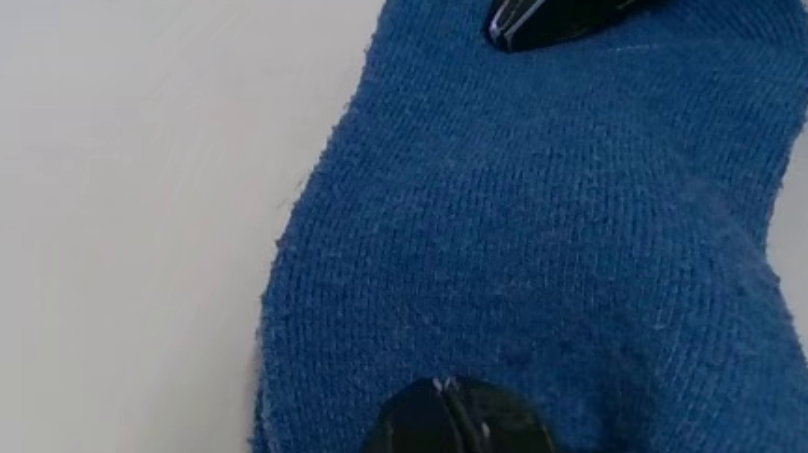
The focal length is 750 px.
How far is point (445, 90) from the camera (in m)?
0.14
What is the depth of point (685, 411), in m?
0.09
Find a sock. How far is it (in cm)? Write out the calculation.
Pixel: (536, 224)
Opposite edges: (263, 300), (794, 333)
Size in pixels = √((794 − 263)² + (333 − 300)²) = 532 px
Actual size ≈ 7.2 cm
Depth = focal length × actual size ÷ size in pixels = 750 × 7.2 ÷ 532 = 10.2 cm
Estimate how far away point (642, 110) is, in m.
0.13
